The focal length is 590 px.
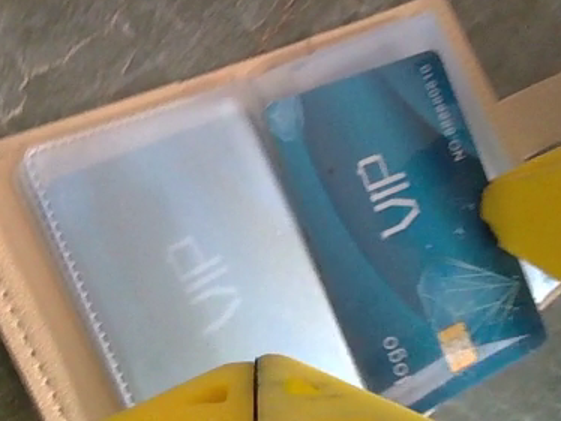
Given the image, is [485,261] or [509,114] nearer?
[485,261]

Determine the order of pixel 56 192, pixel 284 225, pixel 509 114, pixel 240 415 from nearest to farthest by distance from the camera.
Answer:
pixel 240 415
pixel 56 192
pixel 284 225
pixel 509 114

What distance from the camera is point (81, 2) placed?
0.135 metres

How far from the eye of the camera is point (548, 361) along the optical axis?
190 mm

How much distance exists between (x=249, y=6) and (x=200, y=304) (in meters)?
0.083

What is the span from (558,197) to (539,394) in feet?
0.248

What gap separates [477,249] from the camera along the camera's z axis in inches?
6.27

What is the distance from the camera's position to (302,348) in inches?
5.43

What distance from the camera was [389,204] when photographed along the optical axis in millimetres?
150

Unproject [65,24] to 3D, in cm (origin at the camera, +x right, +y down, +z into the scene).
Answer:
(-5.0, -4.3, 13.1)

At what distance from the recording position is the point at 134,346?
0.120 m

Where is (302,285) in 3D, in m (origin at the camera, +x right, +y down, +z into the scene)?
(0.005, 0.017, 0.140)

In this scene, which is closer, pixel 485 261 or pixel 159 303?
pixel 159 303

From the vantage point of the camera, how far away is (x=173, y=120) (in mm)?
130

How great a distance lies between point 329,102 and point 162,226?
5.2cm

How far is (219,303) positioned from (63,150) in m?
0.046

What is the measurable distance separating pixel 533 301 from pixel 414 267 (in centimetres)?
3.9

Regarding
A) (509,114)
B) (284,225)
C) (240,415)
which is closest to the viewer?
(240,415)

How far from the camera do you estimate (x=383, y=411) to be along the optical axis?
0.243 feet

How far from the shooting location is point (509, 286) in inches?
6.36

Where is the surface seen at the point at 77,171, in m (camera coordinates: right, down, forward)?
(-0.041, -0.008, 0.118)

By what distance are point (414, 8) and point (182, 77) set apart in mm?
88
